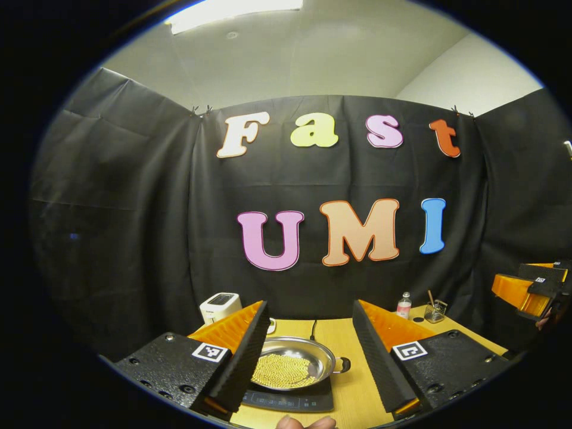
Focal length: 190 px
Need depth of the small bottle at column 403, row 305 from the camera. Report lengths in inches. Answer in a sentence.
The small bottle at column 403, row 305 sits about 22.9 inches away.
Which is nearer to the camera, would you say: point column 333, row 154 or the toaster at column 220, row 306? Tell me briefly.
the toaster at column 220, row 306
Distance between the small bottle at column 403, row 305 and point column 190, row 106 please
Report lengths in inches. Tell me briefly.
76.2 inches
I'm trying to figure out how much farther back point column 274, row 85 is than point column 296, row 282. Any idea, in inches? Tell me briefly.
Something like 21.4 inches.
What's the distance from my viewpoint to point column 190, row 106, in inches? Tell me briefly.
Depth: 44.8 inches.
